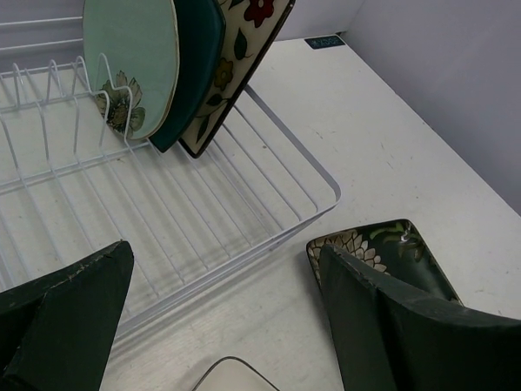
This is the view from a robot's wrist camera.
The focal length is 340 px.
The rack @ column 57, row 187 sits 29.7 centimeters from the gripper's fingertips.
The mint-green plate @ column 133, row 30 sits 31.0 centimeters from the gripper's fingertips.
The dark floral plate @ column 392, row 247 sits 38.2 centimeters from the gripper's fingertips.
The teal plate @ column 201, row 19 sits 26.6 centimeters from the gripper's fingertips.
